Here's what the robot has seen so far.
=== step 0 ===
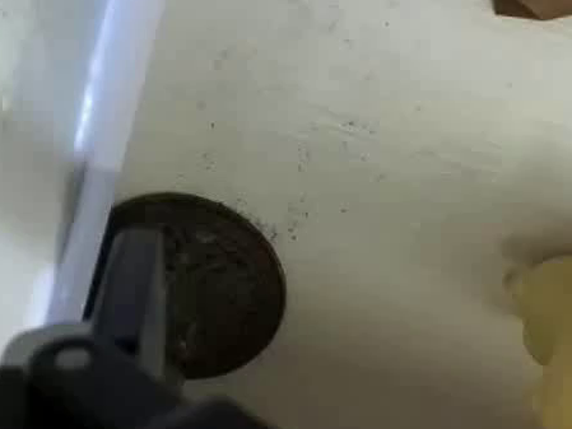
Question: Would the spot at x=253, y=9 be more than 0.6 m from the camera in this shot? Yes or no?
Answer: no

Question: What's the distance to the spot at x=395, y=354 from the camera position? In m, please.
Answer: 0.428 m

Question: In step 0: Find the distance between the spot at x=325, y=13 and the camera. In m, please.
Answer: 0.351 m

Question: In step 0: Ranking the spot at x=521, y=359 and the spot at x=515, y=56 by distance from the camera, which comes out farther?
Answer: the spot at x=521, y=359

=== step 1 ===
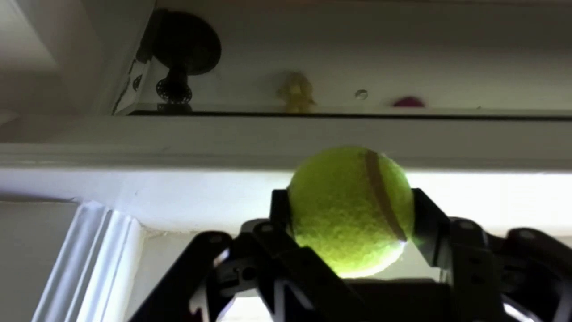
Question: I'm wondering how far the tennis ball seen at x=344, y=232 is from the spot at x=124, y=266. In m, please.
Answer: 0.158 m

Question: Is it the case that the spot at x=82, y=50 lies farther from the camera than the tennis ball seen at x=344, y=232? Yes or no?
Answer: yes

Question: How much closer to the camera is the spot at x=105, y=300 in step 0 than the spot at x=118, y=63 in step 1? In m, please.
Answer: 0.155 m

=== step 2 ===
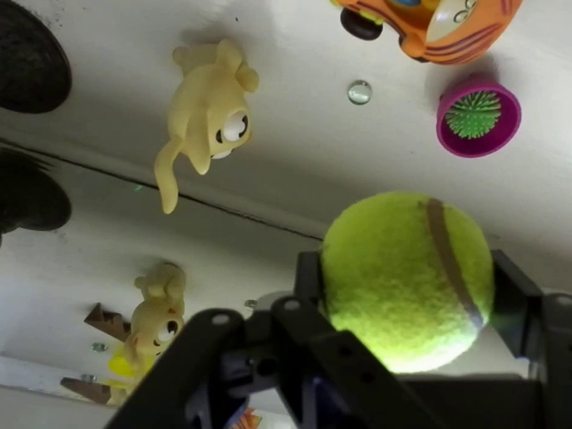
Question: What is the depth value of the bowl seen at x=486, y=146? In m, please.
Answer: 0.333 m

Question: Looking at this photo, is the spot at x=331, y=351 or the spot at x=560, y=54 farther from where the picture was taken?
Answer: the spot at x=560, y=54

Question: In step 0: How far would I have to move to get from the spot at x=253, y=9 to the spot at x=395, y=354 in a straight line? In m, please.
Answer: 0.171 m

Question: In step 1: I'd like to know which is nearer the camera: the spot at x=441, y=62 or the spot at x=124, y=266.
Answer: the spot at x=124, y=266

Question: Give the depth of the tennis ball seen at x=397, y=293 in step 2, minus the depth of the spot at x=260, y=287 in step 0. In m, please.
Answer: -0.279 m

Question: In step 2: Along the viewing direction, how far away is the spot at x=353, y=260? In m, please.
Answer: 0.136 m

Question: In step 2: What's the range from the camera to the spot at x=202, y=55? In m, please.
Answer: 0.310 m

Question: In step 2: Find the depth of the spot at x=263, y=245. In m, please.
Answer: 0.485 m

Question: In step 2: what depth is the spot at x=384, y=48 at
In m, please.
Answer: 0.324 m

